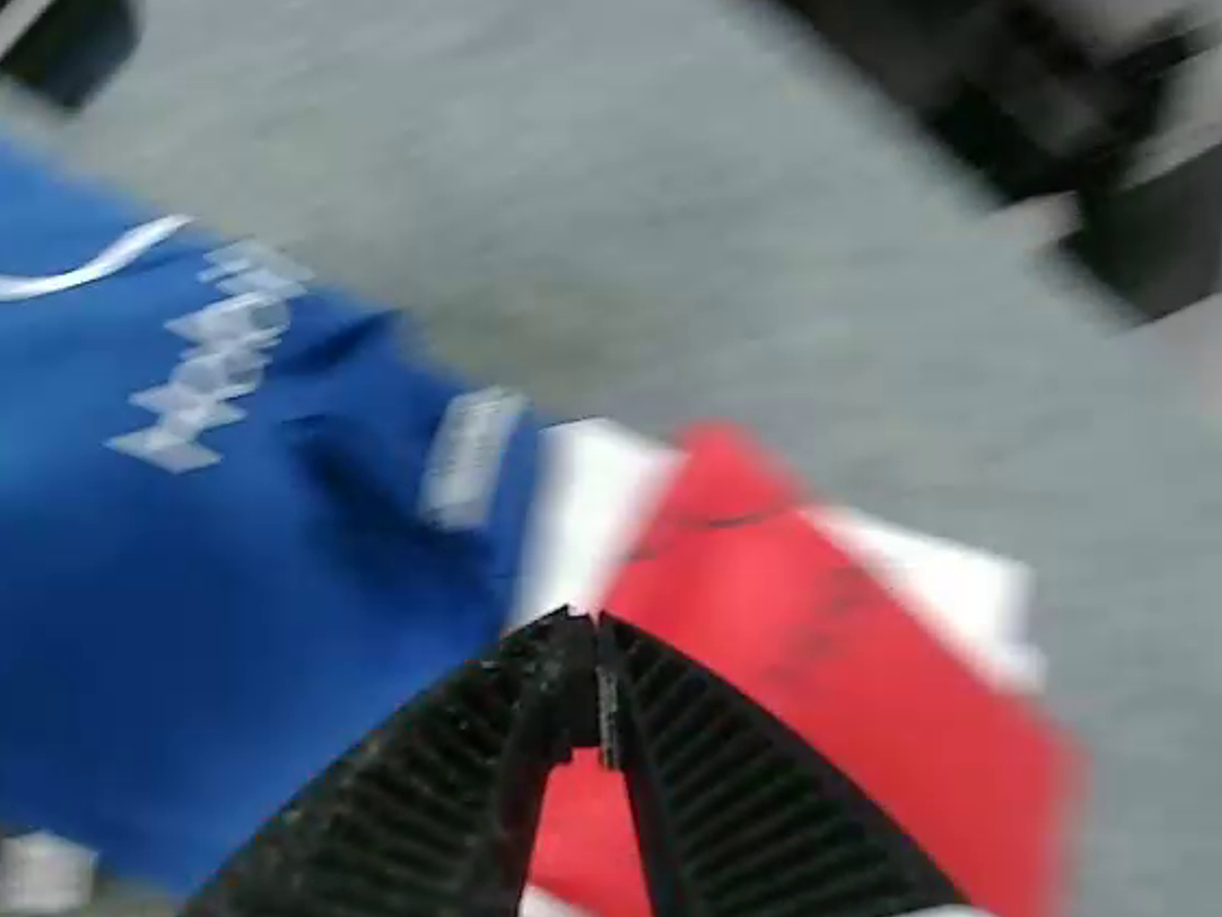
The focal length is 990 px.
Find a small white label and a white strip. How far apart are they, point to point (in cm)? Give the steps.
Small white label: pixel (46, 874), depth ≈ 23.7 cm
White strip: pixel (118, 256), depth ≈ 26.2 cm
Difference in the image plane ≈ 15.4 cm
Depth difference = 26.2 − 23.7 = 2.5 cm
Distance = √(difference in the image plane² + depth difference²) = √(15.4² + 2.5²) = 15.6 cm
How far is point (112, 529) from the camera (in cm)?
23.8
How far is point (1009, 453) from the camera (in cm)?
37.1
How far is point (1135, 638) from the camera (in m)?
0.372
